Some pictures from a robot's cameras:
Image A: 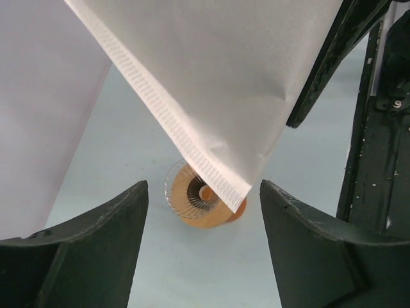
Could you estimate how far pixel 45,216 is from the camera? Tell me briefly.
Estimated at 696 mm.
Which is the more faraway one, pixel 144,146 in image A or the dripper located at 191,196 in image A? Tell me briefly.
Pixel 144,146 in image A, it's more distant.
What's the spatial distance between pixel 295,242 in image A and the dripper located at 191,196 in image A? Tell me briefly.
Close to 347 mm.
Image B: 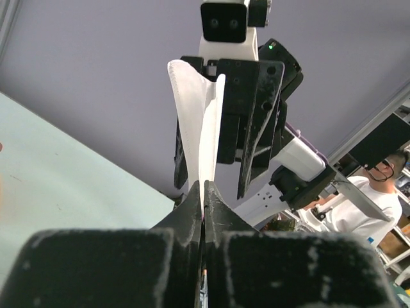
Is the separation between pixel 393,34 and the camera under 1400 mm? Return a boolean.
true
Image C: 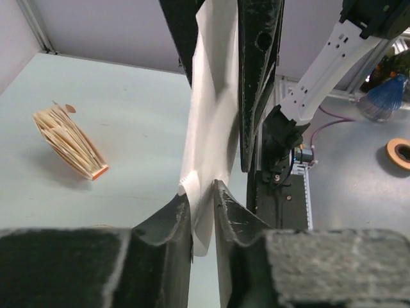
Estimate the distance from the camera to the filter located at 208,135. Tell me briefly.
Close to 142 mm.
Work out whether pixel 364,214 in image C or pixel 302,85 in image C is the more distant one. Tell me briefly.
Pixel 364,214 in image C sits farther back.
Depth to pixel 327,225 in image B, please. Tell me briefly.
Around 1430 mm.
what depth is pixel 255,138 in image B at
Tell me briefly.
Approximately 215 mm.
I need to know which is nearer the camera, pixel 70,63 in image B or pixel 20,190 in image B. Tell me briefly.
Going with pixel 20,190 in image B.
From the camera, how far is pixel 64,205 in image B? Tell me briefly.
Pixel 64,205 in image B sits about 588 mm away.
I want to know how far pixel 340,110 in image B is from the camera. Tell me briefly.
I'd say 778 mm.
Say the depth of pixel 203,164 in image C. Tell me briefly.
Its depth is about 137 mm.
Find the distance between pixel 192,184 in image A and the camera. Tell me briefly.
Looks like 437 mm.
